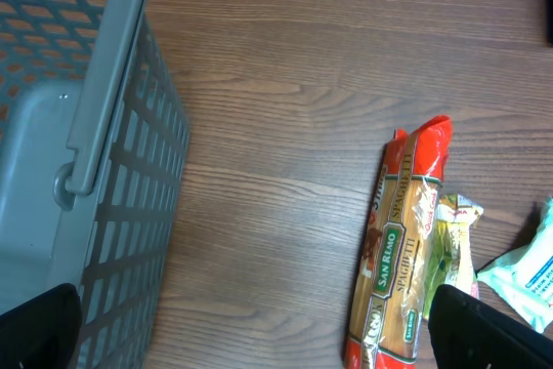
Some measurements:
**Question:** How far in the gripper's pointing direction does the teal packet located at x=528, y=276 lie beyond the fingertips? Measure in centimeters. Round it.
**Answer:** About 20 cm along the axis.

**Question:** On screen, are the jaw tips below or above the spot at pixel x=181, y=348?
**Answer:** The jaw tips appear above the spot at pixel x=181, y=348 in the picture.

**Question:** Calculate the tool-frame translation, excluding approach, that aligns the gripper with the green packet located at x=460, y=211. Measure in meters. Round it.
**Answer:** Aligning the claw with the green packet located at x=460, y=211 in the gripper's frame takes 0.22 m right and 0.10 m down.

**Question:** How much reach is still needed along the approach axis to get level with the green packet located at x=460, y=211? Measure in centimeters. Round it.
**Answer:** Roughly 23 cm ahead of the tips.

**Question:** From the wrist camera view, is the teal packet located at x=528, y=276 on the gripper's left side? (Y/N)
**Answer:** N.

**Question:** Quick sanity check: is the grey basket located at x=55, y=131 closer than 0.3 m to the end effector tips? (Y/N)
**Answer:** N.

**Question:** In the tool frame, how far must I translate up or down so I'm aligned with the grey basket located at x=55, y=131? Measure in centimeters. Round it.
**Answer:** In gripper coordinates, the vertical correction needed to align with the grey basket located at x=55, y=131 is 6 cm down.

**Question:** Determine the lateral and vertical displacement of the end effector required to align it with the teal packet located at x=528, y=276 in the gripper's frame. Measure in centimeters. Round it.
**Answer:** To line the gripper up with the teal packet located at x=528, y=276 in its own frame, it should move 30 cm right and 17 cm down.

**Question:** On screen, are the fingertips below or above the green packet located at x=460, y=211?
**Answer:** In the camera image, the fingertips are below the green packet located at x=460, y=211.

